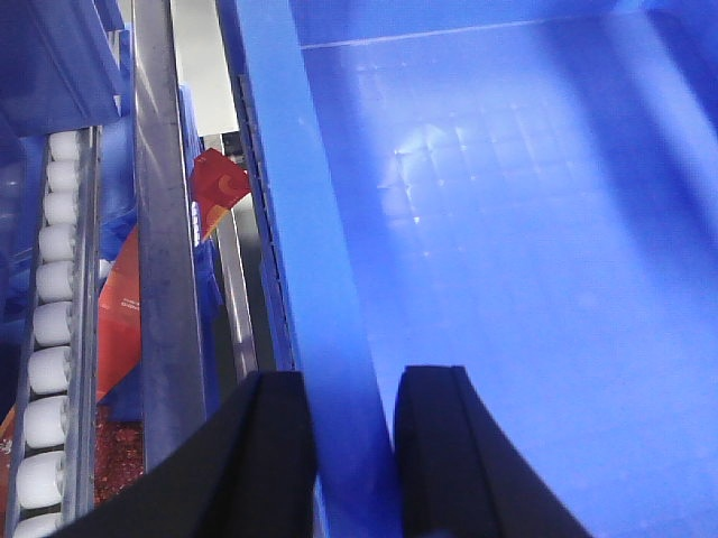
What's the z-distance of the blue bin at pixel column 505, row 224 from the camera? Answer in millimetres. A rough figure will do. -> around 310 mm
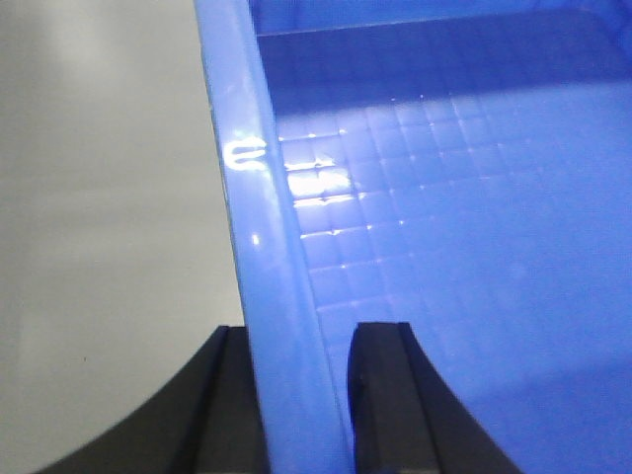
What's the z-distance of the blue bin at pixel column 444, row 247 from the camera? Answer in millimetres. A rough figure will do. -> around 273 mm
